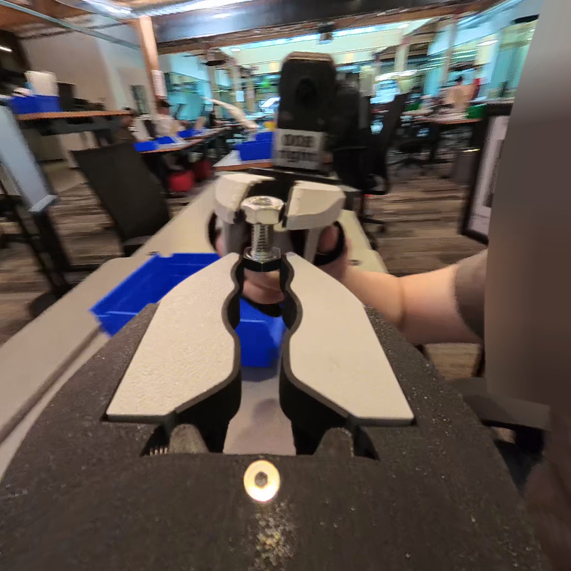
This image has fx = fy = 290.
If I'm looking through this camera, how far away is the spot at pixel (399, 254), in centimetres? 232.9cm
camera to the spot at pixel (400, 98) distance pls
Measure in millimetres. 2086mm
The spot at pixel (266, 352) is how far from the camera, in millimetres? 440mm
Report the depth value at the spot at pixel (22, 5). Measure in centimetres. 424.2cm
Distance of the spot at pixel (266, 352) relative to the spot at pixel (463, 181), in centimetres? 431.4cm
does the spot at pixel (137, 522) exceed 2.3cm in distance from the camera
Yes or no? Yes
